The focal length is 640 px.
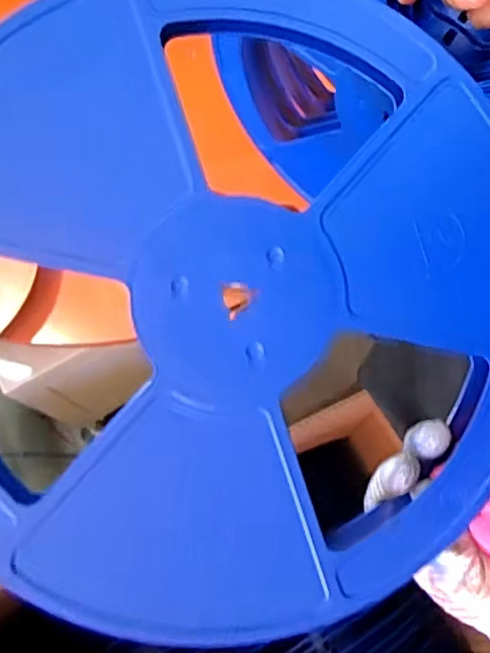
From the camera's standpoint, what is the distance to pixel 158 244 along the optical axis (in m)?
0.311

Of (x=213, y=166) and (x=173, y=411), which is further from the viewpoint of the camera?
(x=213, y=166)

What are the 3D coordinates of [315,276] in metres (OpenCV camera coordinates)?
(0.037, -0.026, 0.318)

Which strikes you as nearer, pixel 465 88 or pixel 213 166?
pixel 465 88

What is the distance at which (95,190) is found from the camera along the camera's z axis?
308 mm

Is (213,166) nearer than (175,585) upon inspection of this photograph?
No

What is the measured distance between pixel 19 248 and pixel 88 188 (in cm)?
4.1

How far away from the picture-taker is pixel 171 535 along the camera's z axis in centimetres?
32.6

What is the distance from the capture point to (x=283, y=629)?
322 mm

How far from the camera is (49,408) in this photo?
38.90 inches

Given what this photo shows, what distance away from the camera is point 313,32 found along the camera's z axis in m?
0.308

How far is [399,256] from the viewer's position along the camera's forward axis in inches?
12.52

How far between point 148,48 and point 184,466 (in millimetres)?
205

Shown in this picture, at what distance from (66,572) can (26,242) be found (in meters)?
0.153

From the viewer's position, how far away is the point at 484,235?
322 millimetres

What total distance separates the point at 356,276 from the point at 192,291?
0.082 meters

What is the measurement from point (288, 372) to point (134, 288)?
0.278ft

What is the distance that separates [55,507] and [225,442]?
0.083 metres

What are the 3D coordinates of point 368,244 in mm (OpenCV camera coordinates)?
(64, -43, 317)

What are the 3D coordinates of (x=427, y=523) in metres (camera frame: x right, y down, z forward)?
(0.095, 0.100, 0.325)

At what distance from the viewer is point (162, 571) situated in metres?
0.323
